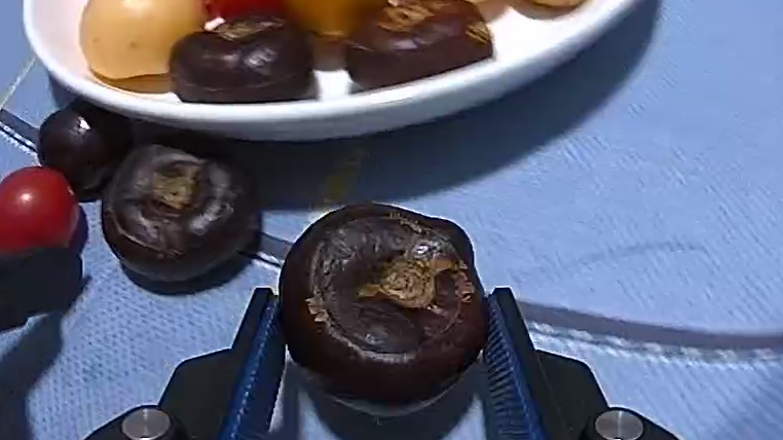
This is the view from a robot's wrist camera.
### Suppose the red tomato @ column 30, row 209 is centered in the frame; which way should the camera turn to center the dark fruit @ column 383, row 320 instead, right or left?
right

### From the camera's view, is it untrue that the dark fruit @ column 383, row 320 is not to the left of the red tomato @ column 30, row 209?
no

